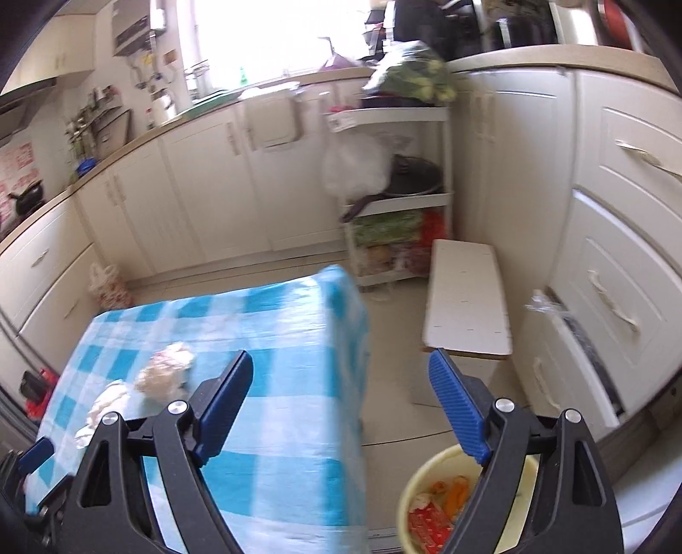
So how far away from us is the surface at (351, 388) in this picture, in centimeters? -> I'd estimate 31.8 cm.
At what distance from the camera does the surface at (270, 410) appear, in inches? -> Roughly 8.1 in from the viewpoint.
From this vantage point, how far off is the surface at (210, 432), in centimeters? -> It's about 6.5 cm away.
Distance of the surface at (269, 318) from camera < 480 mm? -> yes
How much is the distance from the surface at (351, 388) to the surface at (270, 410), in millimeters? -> I'd say 135 mm.
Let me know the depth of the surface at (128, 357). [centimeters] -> Estimated at 27.4 cm.
